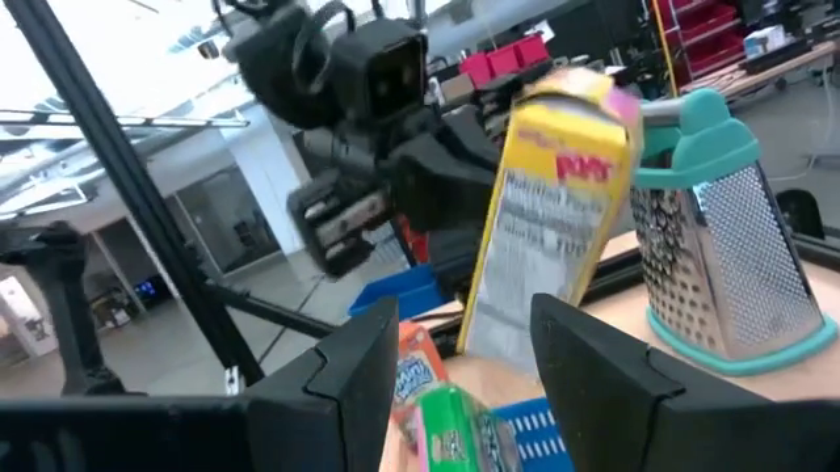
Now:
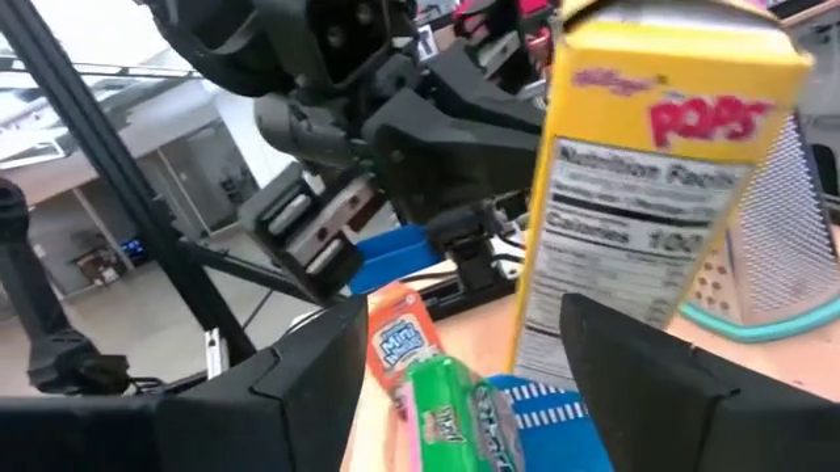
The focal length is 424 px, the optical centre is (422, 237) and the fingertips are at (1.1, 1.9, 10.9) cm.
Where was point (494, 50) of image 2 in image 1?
[498, 120]
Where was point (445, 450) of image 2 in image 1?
[451, 468]
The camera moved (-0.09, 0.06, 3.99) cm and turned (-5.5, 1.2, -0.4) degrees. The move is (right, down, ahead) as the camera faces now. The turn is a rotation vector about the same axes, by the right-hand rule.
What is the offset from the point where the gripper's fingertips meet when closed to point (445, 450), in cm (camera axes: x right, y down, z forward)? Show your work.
In image 1: (451, 468)
Lens distortion: small
With the camera's turn undone = (451, 468) rotated by (5.5, -1.2, 0.4) degrees = (440, 418)
Shift in y = 418 − 450 = -32 px
Pixels from centre = 418 − 237 = 181 px
Depth = (focal length × move down − pixels from centre × move ahead) ÷ shift = (424 × 0.06 − 181 × 3.99) ÷ (-32) = (25.44 − 722.19) ÷ (-32) = -696.75 ÷ (-32) = 21.8 cm
Right of the camera = (x − centre x) × depth ÷ focal length = (445 − 422) × 21.8 ÷ 424 = 1.2 cm
Down from the camera = (y − centre y) × depth ÷ focal length = (450 − 237) × 21.8 ÷ 424 = 11.0 cm
From the fingertips = (right, down, depth) − fingertips = (1.2, 11.0, 21.8) − (1.1, 1.9, 10.9) = (0.1, 9.1, 10.9) cm
Between the fingers? no
